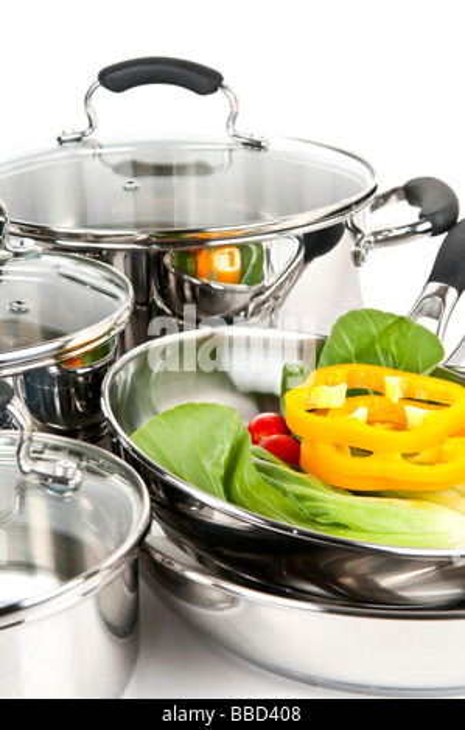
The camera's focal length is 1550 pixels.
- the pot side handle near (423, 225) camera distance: 36.7 in.
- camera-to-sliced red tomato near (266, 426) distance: 32.4 in.
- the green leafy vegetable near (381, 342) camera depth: 34.0 in.
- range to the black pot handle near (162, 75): 37.1 in.
